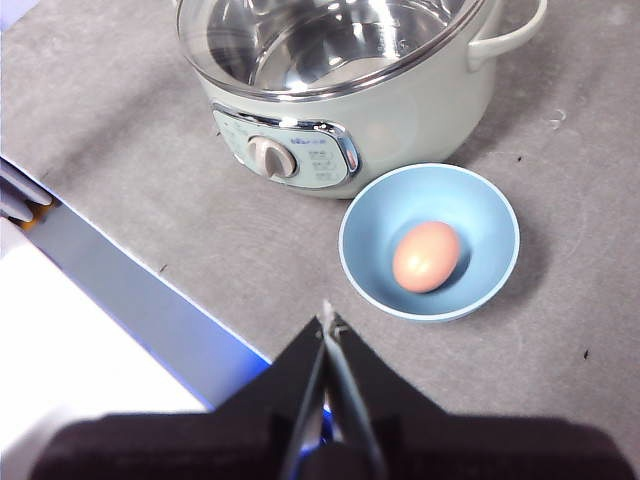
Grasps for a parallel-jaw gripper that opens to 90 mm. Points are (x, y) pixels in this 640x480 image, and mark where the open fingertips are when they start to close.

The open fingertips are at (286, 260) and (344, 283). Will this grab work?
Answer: No

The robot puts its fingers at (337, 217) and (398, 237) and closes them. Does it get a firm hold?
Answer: Yes

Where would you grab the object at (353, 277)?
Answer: [[434, 252], [528, 244]]

